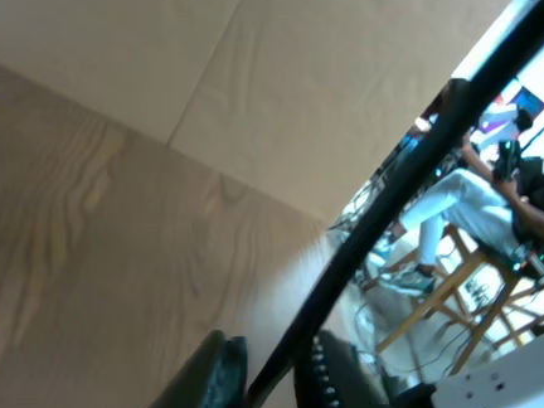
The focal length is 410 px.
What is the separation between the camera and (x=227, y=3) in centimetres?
69.6

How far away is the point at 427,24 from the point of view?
72.9 centimetres

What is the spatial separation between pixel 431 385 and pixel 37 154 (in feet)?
2.024

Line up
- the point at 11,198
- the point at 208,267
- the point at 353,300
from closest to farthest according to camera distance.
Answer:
the point at 11,198 → the point at 208,267 → the point at 353,300

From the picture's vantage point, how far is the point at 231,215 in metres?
0.777

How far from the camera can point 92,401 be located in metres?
0.403

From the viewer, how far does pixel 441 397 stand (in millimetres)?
393

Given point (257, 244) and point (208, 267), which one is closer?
point (208, 267)

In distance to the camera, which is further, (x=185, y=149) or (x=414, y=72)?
(x=185, y=149)

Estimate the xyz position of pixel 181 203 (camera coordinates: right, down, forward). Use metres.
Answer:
(-0.159, -0.001, 0.724)

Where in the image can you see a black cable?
[394, 208]

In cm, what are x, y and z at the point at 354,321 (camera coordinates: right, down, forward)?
(43.9, 62.8, 217.5)

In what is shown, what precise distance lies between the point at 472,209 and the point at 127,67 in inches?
70.68

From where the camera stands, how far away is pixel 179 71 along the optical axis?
0.756 m

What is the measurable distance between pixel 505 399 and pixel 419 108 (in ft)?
1.936

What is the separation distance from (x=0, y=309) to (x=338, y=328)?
49.5 cm

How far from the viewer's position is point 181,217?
0.696 m

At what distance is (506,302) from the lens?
195.8 centimetres
